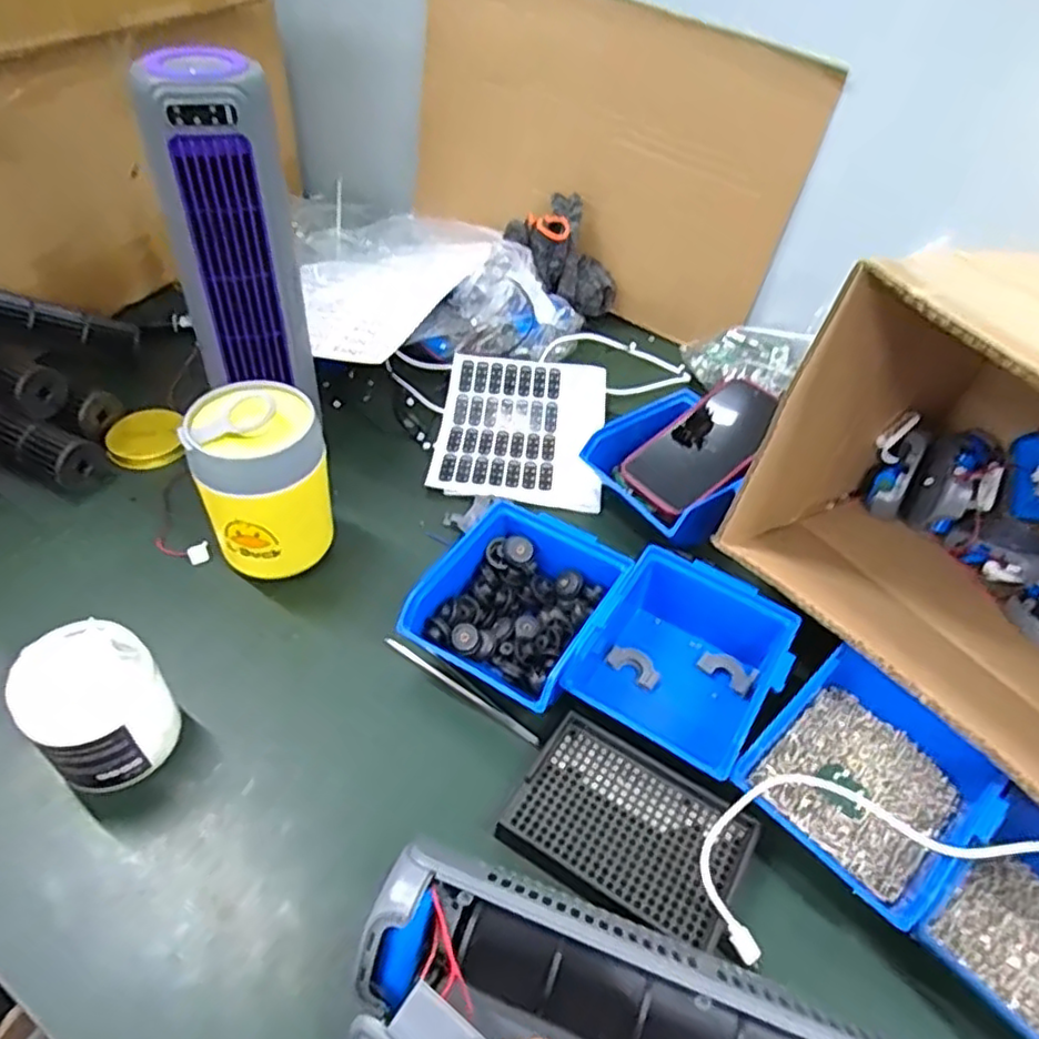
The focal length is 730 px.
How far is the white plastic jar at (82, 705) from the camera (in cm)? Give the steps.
Opposite edges: (46, 633), (144, 779)
Real size ≈ 10.8 cm
Size in the image = sqrt((144 - 46)^2 + (779 - 633)^2) = 176 px
Depth = focal length * real size / size in the image = 730 * 10.8 / 176 = 44.8 cm
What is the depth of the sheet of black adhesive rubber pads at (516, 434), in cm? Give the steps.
Opposite edges: (428, 467), (601, 491)
Real size ≈ 17.1 cm
Size in the image = sqrt((601 - 428)^2 + (491 - 467)^2) = 175 px
Depth = focal length * real size / size in the image = 730 * 17.1 / 175 = 71.3 cm
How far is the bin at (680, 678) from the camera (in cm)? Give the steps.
Opposite edges: (610, 594), (778, 692)
Real size ≈ 13.4 cm
Size in the image = sqrt((778 - 610)^2 + (692 - 594)^2) = 194 px
Depth = focal length * real size / size in the image = 730 * 13.4 / 194 = 50.4 cm
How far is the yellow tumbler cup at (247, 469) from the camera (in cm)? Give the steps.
Opposite edges: (258, 380), (259, 580)
Real size ≈ 15.1 cm
Size in the image = sqrt((259 - 258)^2 + (580 - 380)^2) = 200 px
Depth = focal length * real size / size in the image = 730 * 15.1 / 200 = 55.1 cm
